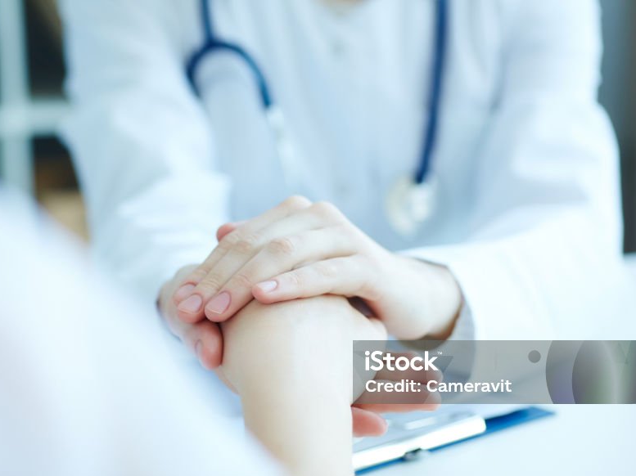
Measured from the camera, the clipboard at 436,437 is 72.2 centimetres away.
The real-world distance between the blue clipboard at 486,431 and the clipboard at 436,437 is approximately 3.9 centimetres.
The camera sees the blue clipboard at 486,431 at a depth of 74.0 centimetres.
